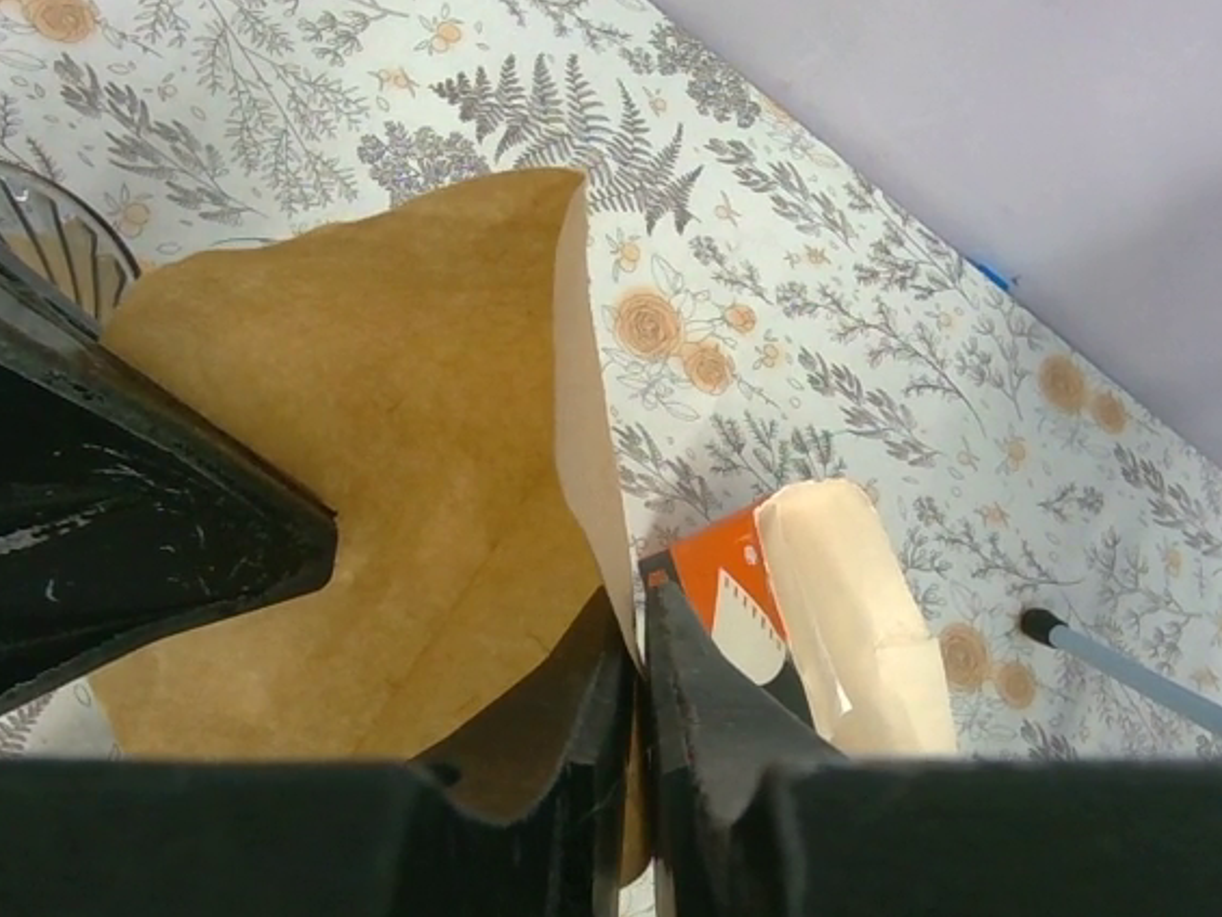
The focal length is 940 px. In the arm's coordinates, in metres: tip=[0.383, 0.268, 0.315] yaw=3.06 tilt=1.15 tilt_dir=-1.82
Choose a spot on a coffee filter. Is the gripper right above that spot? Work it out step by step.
Coffee filter: pixel (366, 498)
Where the gripper would land: (416, 683)
Gap right in the picture ≈ -0.042 m
Gap up in the picture ≈ 0.016 m
Picture right, in the arm's axes = (cos(yaw), sin(yaw)) = (cos(3.06), sin(3.06)) = (-0.997, 0.082)
Picture up, in the arm's axes = (-sin(yaw), cos(yaw)) = (-0.082, -0.997)
Move = gap right · picture right + gap up · picture up = -0.042 · (-0.997, 0.082) + 0.016 · (-0.082, -0.997) = (0.041, -0.019) m
Goal = tip + move = (0.383, 0.268) + (0.041, -0.019) = (0.424, 0.249) m
Length of the move = √(0.041² + (-0.019)²) = 0.045 m
Lined up (within 0.02 m)? 0.045 ≥ 0.02, so no
